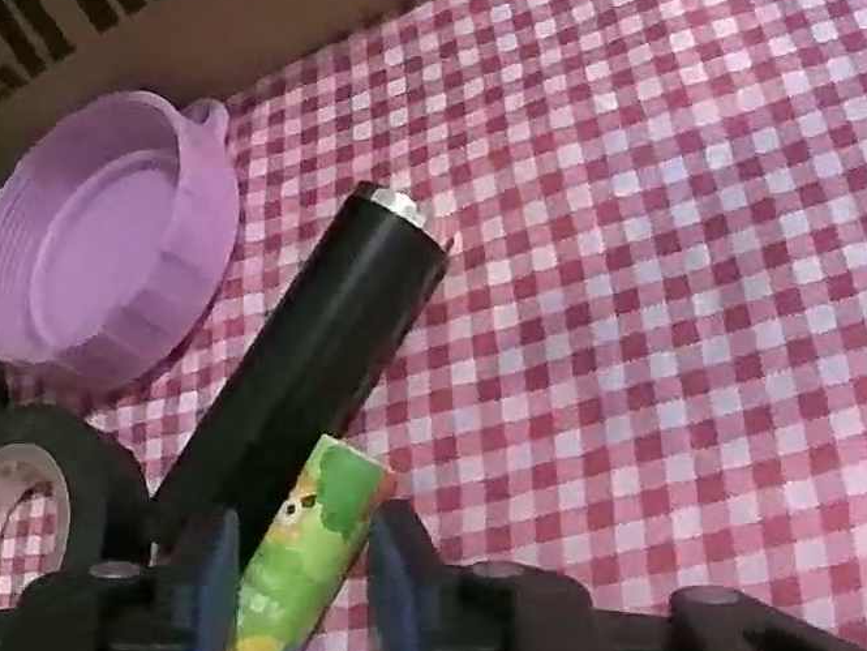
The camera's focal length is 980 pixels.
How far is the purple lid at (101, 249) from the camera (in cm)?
22.6
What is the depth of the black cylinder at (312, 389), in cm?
17.5
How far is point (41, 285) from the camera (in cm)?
24.6
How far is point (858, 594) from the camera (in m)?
0.118
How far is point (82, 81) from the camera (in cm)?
23.3
